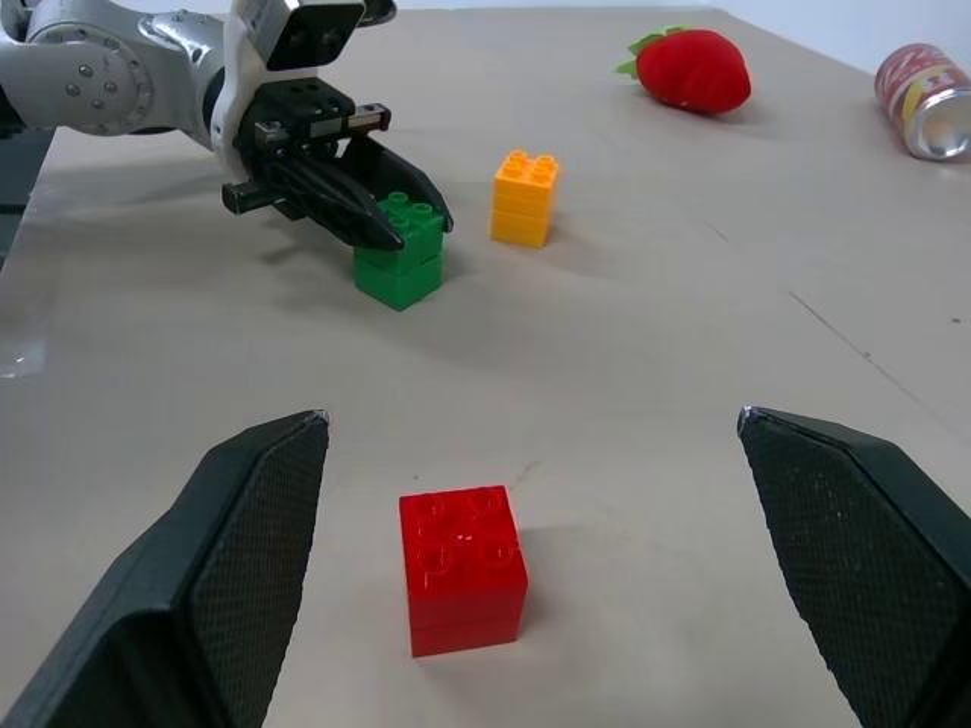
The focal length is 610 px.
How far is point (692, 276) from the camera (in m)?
0.321
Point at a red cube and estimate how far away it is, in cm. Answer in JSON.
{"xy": [463, 569], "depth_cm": 14.8}
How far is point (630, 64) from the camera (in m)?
0.536
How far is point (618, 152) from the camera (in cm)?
43.6
